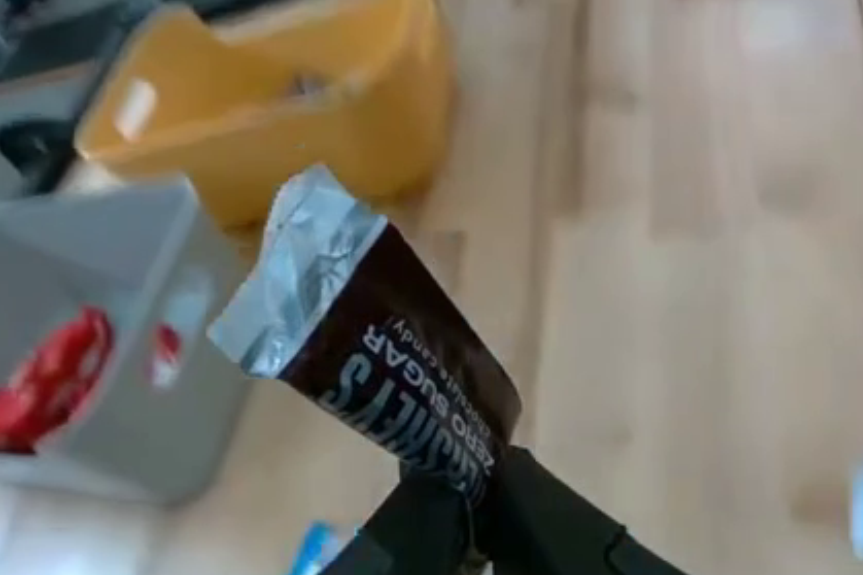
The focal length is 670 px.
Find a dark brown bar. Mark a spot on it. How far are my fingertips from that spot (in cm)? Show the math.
Where the fingertips would meet: at (471, 477), depth ≈ 11.0 cm
Dark brown bar: at (402, 388), depth ≈ 8.4 cm
Forward = object depth − fingertip depth = 8.4 − 11.0 = -2.6 cm
Right of the fingertips ≈ -1.1 cm
Down from the fingertips ≈ -1.6 cm
Straight-line distance = √(forward² + right² + down²) = √((-2.6)² + (-1.1)² + (-1.6)²) = 3.2 cm
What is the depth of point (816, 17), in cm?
31.8
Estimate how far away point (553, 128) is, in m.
0.347
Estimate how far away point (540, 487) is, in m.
0.089
